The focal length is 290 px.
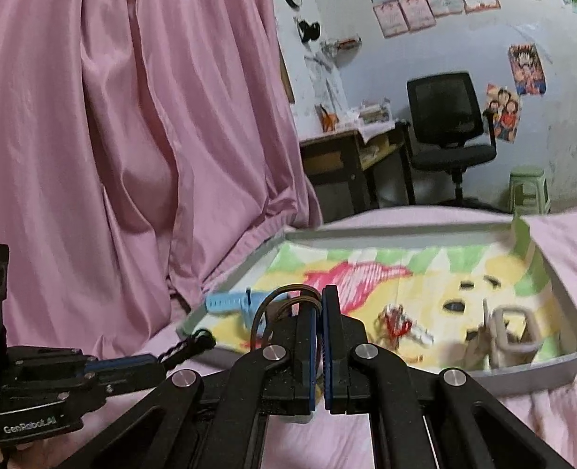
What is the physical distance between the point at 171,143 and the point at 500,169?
200.4cm

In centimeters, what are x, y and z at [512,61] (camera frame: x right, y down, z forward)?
(146.8, -115.0, 121.5)

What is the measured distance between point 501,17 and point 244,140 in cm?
195.4

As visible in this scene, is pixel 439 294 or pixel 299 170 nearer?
pixel 439 294

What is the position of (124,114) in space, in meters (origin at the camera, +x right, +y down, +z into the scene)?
(-0.334, -0.233, 0.473)

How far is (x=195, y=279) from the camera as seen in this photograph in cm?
67.8

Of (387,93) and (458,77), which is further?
(387,93)

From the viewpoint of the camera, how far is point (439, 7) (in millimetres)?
1321

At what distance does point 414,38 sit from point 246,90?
4.912 feet

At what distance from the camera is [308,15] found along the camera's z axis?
5.234 feet

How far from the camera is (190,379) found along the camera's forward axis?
0.224 feet

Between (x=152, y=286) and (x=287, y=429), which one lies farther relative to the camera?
(x=152, y=286)

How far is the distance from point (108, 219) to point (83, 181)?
0.277ft

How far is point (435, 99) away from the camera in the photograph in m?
1.493

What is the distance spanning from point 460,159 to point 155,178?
138.8 centimetres

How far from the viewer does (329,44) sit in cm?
176.7

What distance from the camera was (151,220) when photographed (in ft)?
1.883

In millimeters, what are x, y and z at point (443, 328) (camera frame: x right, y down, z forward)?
(133, 84, 216)

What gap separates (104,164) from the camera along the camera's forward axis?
0.453 m

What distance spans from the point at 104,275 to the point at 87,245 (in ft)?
0.208

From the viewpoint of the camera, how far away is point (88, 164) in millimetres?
409

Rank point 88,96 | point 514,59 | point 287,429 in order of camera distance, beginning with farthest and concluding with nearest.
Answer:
point 514,59, point 88,96, point 287,429

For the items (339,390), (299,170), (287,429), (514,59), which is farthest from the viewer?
(514,59)
